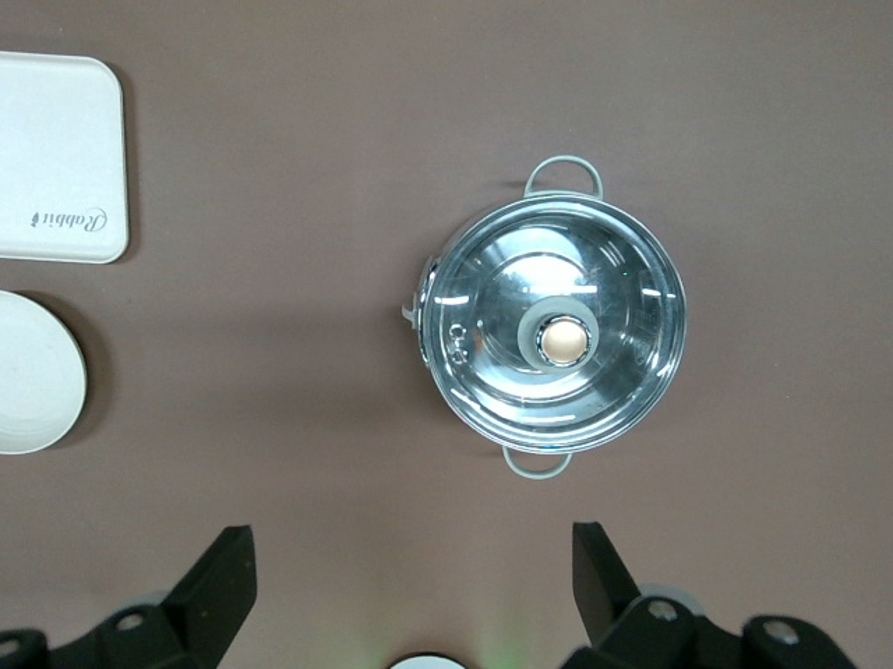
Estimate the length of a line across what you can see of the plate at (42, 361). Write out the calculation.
Actual size ≈ 17.1 cm
Edge pixels: (43, 307), (43, 448)
Size in pixels = 448 - 307 = 141 px
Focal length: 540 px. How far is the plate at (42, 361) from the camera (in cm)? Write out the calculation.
Depth = focal length × actual size / size in pixels = 540 × 17.1 / 141 = 65.5 cm
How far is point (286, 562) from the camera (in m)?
0.682
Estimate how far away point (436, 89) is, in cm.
57.7
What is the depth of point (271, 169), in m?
0.596
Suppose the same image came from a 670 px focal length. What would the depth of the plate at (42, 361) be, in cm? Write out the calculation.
Depth = focal length × actual size / size in pixels = 670 × 17.1 / 141 = 81.3 cm
